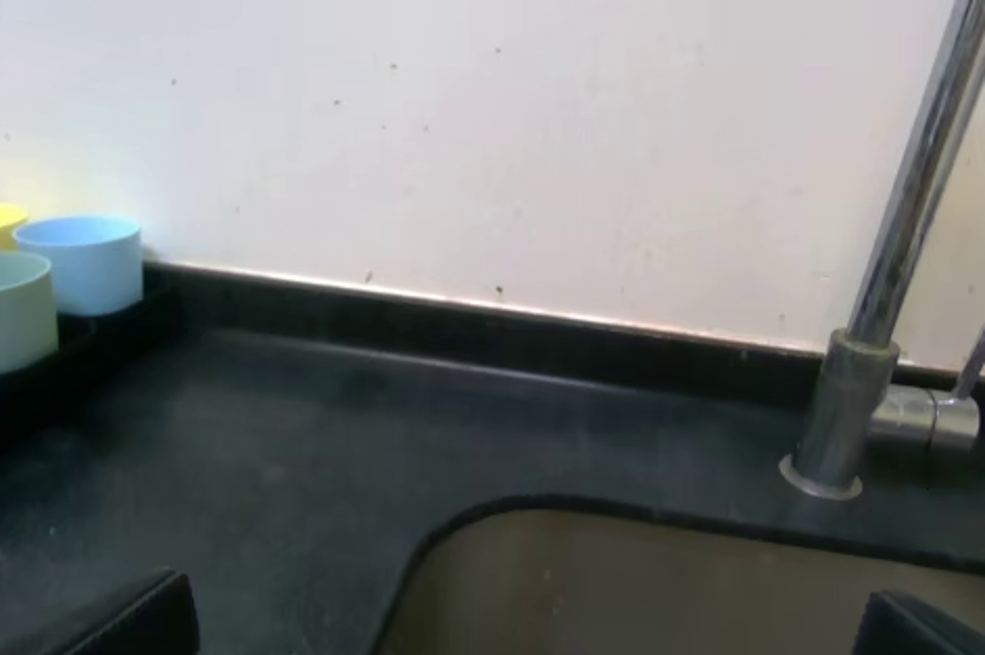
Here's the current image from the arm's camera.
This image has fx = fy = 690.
| the faucet forward distance from tips along the gripper's axis | 0.255 meters |
| the faucet lateral side relative to the gripper | Right |
